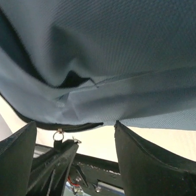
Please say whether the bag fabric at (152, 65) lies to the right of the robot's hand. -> yes
